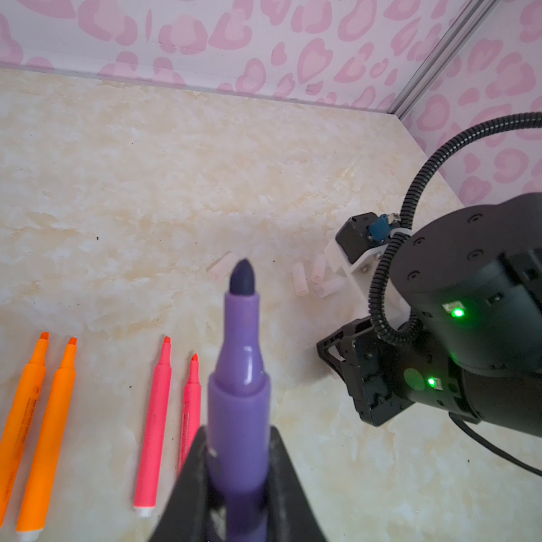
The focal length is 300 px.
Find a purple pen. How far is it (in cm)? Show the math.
Position in the image: (239, 382)
Edges: (208, 399), (269, 401)
Size in the image = sqrt((269 - 208)**2 + (401 - 399)**2) = 61 px
Real size ~ 1.3 cm
Depth = focal length * real size / size in the image = 300 * 1.3 / 61 = 6.4 cm
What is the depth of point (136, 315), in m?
0.287
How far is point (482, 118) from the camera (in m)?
0.615
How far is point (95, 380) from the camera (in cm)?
25.0
